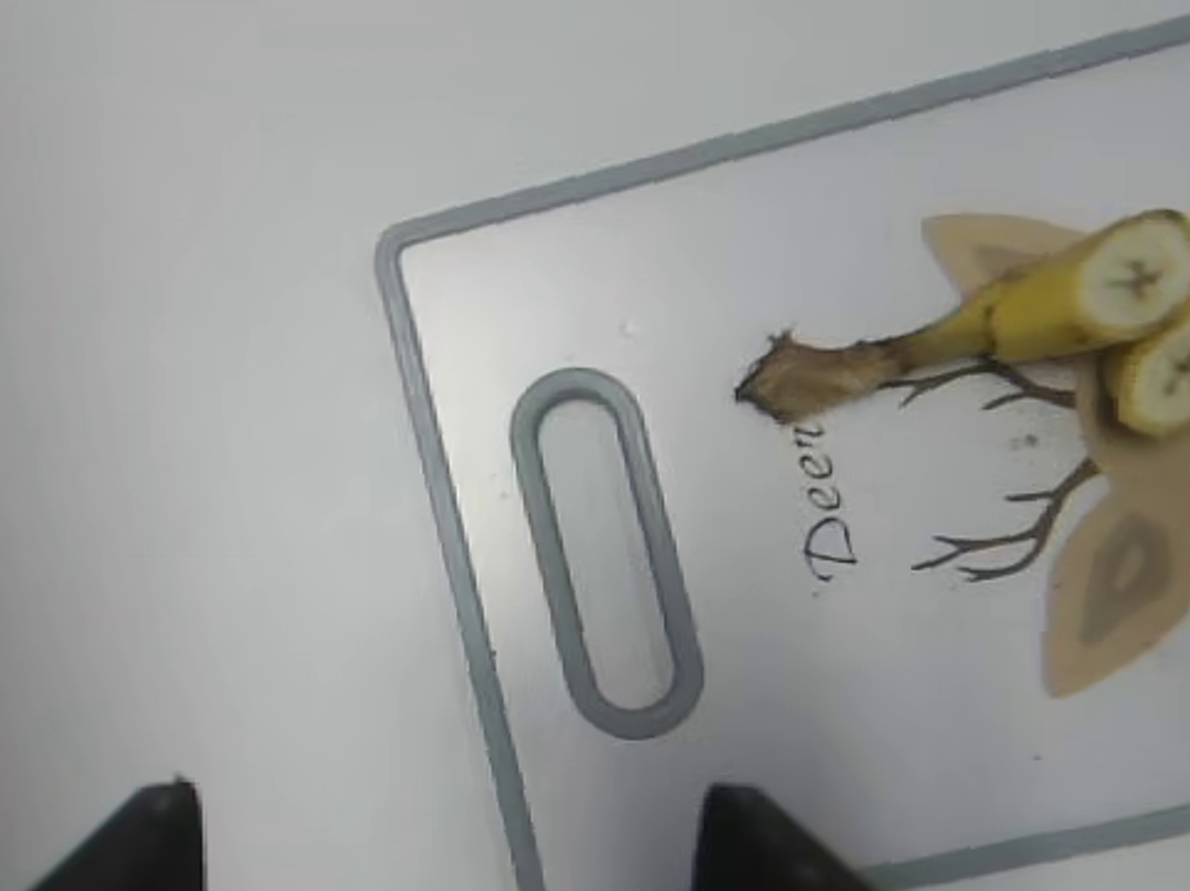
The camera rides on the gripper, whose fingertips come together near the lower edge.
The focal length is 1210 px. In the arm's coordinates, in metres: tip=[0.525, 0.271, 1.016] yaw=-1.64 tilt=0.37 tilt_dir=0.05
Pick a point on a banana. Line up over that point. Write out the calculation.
Banana: pixel (1099, 294)
Where the gripper would land: (471, 671)
Error right in the image: about 0.161 m
Error up in the image: about 0.103 m
Image right, in the arm's axes = (cos(yaw), sin(yaw)) = (cos(-1.64), sin(-1.64)) = (-0.069, -0.998)
Image up, in the arm's axes = (-sin(yaw), cos(yaw)) = (0.998, -0.069)
Move = error right * image right + error up * image up = 0.161 * (-0.069, -0.998) + 0.103 * (0.998, -0.069) = (0.092, -0.168) m
Target = tip + move = (0.525, 0.271) + (0.092, -0.168) = (0.617, 0.103) m
Length of the move = sqrt(0.092^2 + (-0.168)^2) = 0.192 m
Lined up before the move (within 0.02 m)? 0.192 >= 0.02, so no
